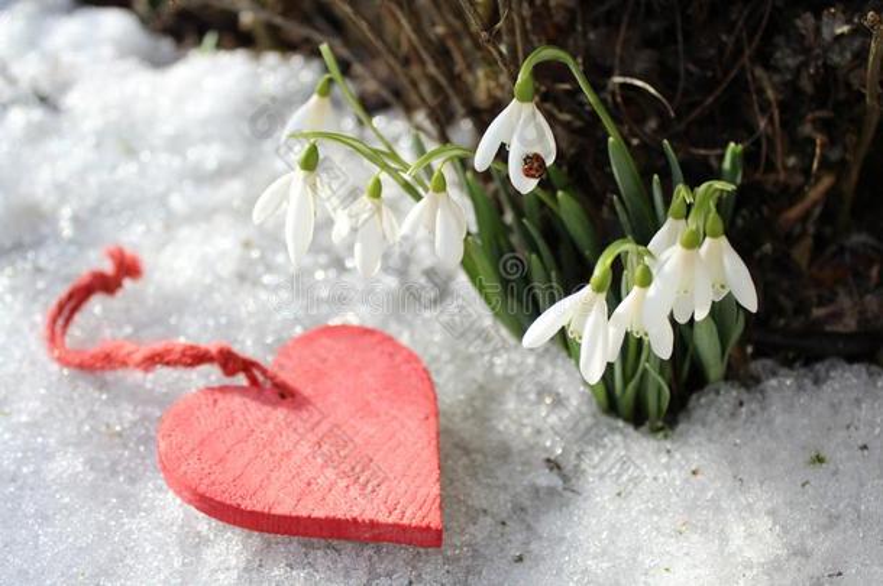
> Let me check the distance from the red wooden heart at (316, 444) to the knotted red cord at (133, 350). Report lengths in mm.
59 mm
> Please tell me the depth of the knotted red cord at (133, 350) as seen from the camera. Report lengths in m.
0.449 m
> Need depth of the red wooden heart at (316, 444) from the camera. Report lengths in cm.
42.1 cm
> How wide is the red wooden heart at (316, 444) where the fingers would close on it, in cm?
6.5 cm
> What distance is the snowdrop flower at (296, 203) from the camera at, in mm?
385 mm
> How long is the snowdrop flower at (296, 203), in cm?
2.6 cm
